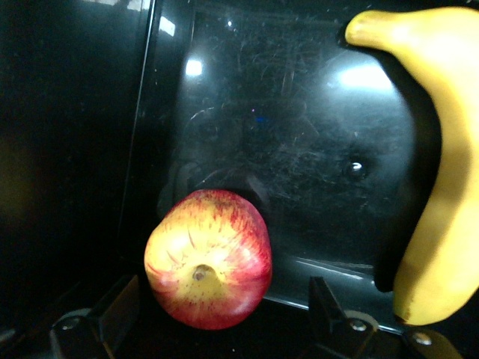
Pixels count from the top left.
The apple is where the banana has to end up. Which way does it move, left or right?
left

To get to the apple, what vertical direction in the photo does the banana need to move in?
down

